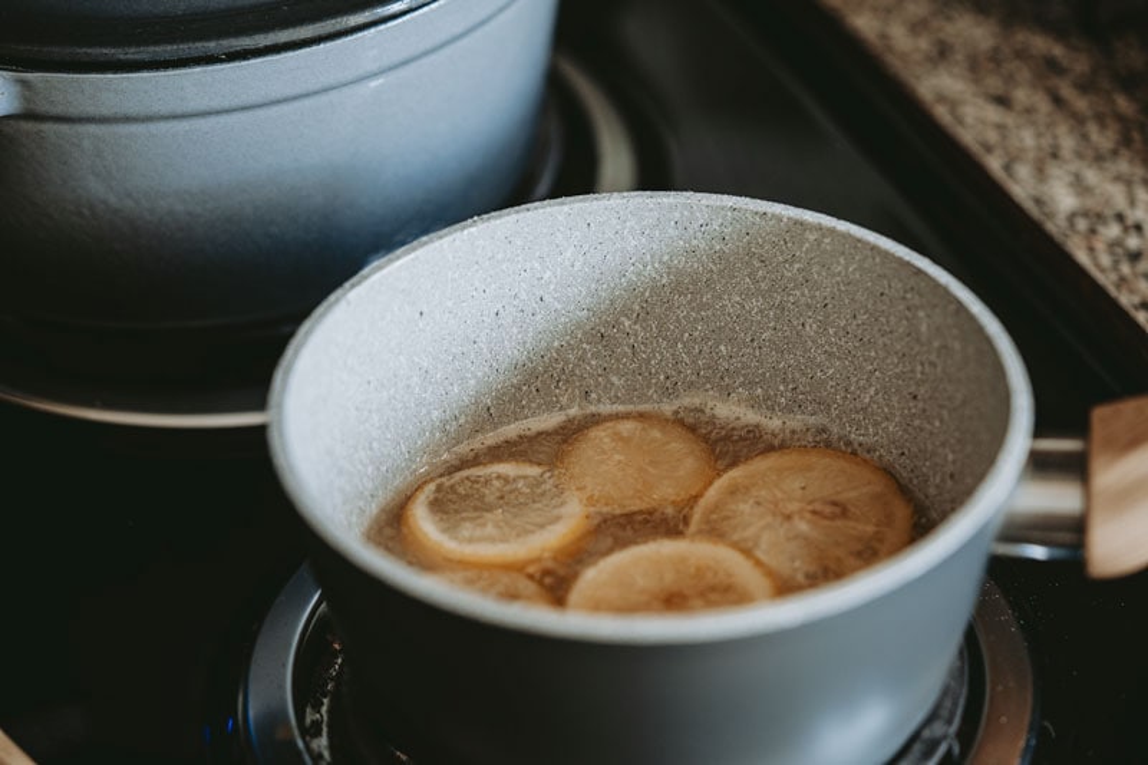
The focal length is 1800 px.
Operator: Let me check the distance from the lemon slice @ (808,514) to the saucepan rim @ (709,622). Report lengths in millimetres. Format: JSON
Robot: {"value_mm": 115}
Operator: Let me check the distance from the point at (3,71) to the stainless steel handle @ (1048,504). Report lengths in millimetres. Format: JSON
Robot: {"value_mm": 315}
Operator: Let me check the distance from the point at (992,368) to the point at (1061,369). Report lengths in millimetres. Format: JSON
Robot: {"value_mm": 142}
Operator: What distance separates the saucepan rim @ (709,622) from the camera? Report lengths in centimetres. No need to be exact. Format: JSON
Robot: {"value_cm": 38}
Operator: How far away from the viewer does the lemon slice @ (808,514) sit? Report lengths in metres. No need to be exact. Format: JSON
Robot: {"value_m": 0.49}
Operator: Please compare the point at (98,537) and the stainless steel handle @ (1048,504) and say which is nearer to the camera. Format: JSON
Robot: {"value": "stainless steel handle @ (1048,504)"}
